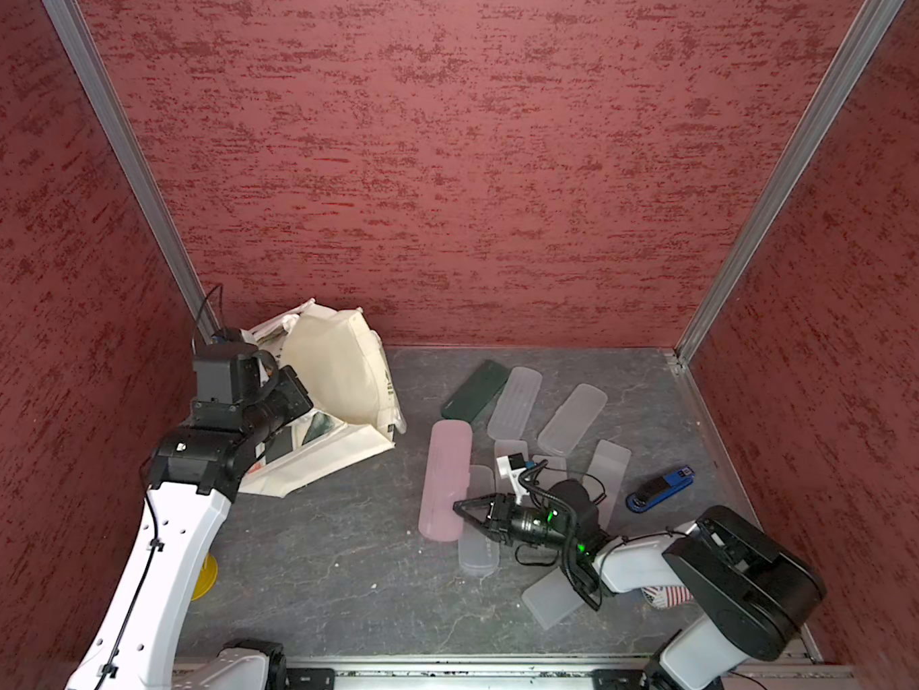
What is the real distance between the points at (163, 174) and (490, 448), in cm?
83.3
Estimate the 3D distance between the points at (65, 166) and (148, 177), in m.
0.175
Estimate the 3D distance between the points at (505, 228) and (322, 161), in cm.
37.5
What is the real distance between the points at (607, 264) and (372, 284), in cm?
52.2
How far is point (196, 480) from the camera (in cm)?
45.9
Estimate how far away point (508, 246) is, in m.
1.025
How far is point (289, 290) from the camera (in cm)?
112.2
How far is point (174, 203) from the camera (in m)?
0.969
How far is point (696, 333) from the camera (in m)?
1.206
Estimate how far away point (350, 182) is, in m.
0.923
